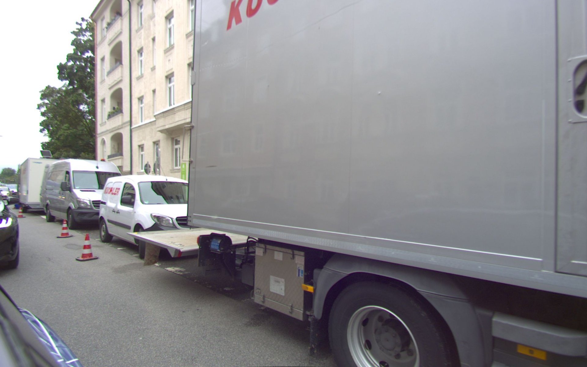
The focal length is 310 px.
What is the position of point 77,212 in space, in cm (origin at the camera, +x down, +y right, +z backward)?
(97, -708, -1020)

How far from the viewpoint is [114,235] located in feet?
24.6

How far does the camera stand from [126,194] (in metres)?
7.26

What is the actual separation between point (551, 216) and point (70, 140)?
48.8 metres

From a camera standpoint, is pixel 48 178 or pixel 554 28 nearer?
pixel 554 28

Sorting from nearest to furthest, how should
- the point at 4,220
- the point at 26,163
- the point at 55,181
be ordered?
the point at 4,220 → the point at 55,181 → the point at 26,163

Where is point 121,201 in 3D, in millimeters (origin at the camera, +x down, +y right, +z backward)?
(401, -3578, -6508)

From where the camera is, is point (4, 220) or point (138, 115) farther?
point (138, 115)

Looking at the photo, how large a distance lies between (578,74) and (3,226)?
7398 millimetres

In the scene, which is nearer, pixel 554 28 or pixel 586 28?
pixel 586 28

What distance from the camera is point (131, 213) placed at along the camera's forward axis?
21.6ft

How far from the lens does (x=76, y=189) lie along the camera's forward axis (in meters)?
10.6

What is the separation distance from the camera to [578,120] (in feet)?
4.42

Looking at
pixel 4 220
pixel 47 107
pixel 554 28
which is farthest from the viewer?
pixel 47 107

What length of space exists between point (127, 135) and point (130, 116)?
5.13ft

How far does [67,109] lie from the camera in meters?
40.6

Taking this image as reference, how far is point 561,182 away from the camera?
4.50 feet

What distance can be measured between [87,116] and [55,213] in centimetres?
4058

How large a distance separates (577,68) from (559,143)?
1.07 ft

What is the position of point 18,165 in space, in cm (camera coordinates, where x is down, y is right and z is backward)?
(-100, -1676, -1892)

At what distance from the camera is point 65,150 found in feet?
127

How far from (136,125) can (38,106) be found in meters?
26.4

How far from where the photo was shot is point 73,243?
26.8 feet
